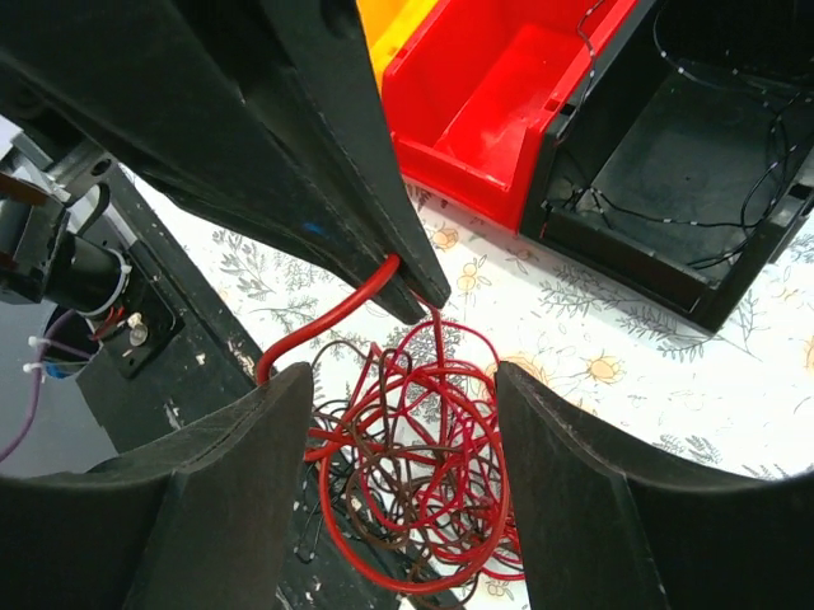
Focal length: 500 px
can u tell if the black open-topped plastic bin at (677,146) is left or right of gripper
a) left b) right
b
How far forward of the tool tip is the yellow bin at (391,22), along the tool axis?
a) 30 inches b) 16 inches
b
Give me the depth of the black open-topped plastic bin at (677,146).
a) 7 inches b) 21 inches c) 36 inches d) 12 inches
d
Gripper pointing at the yellow bin at (391,22) with under 0.9 inches of offset from its axis?
a) Yes b) No
b
